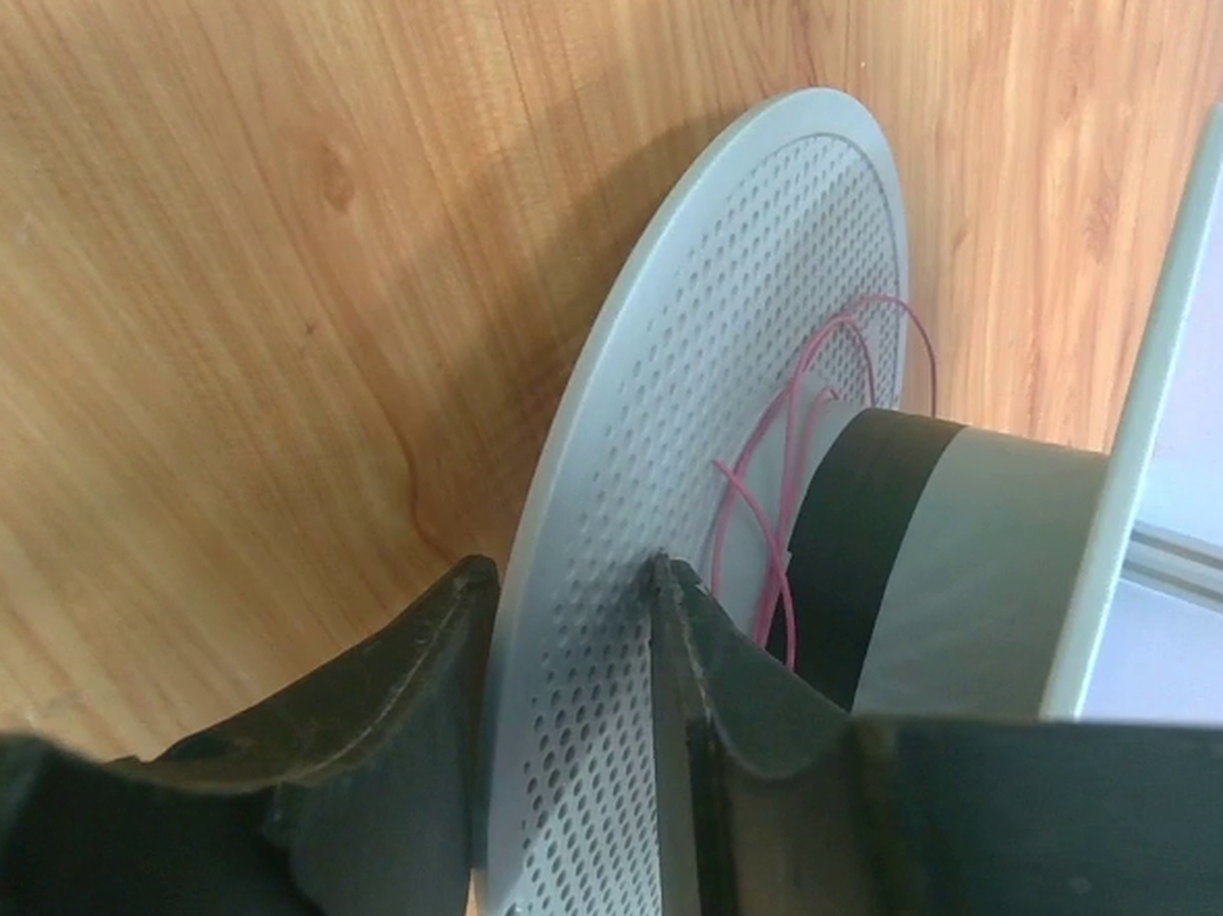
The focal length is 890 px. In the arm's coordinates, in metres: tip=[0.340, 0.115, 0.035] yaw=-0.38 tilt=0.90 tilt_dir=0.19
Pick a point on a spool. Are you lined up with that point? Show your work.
Spool: pixel (964, 519)
Going straight down, the gripper lands at: (563, 579)
Gap right in the picture ≈ 0.077 m
Gap up in the picture ≈ -0.005 m (measured parallel to the ground, though from here the point appears above the landing spot)
Picture right, in the arm's axes = (cos(yaw), sin(yaw)) = (cos(-0.38), sin(-0.38)) = (0.929, -0.371)
Picture up, in the arm's axes = (-sin(yaw), cos(yaw)) = (0.371, 0.929)
Move = gap right * picture right + gap up * picture up = 0.077 * (0.929, -0.371) + (-0.005) * (0.371, 0.929) = (0.070, -0.033) m
Goal = tip + move = (0.340, 0.115) + (0.070, -0.033) = (0.410, 0.082) m
Distance to move = sqrt(0.070^2 + (-0.033)^2) = 0.077 m
Lined up (within 0.02 m)? 0.077 >= 0.02, so no
